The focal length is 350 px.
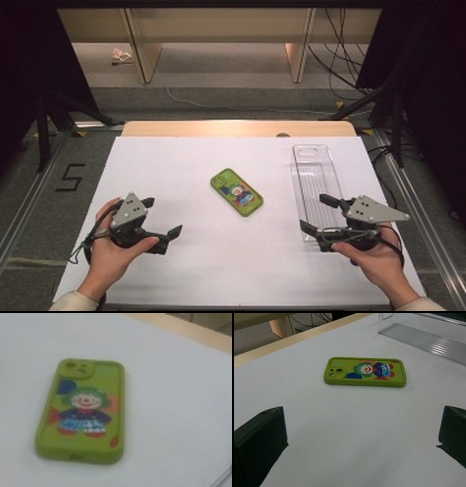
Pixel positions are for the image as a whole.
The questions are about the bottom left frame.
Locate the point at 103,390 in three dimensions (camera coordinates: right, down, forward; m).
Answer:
(-0.014, -0.010, 0.357)

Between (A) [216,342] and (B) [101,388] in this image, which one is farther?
(A) [216,342]

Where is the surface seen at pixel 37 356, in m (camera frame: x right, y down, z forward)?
(-0.099, -0.054, 0.428)

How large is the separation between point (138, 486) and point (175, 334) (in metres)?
0.29

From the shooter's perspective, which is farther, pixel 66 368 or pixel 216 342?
pixel 216 342

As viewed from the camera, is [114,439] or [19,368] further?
[19,368]

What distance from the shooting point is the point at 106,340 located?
0.48 meters

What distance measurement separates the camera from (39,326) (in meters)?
0.50

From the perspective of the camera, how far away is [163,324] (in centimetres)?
57.9

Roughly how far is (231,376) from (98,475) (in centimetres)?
22.2

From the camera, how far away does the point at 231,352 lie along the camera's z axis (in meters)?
0.52

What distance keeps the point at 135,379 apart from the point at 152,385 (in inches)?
0.85

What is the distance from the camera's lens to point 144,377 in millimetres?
405

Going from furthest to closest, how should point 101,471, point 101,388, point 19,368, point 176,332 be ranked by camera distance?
point 176,332 > point 19,368 > point 101,388 > point 101,471

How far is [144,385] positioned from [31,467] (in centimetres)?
16.7

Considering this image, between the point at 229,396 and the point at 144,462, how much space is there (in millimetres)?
143

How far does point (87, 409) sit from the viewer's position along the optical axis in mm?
327

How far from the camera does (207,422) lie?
1.130 ft

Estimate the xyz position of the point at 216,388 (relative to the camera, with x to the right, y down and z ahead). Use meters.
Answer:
(0.108, -0.012, 0.396)

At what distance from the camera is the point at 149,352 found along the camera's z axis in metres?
0.46

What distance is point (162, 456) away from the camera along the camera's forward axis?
0.986 feet

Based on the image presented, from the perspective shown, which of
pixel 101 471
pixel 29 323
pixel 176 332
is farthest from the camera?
pixel 176 332

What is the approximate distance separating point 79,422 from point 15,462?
2.64 inches
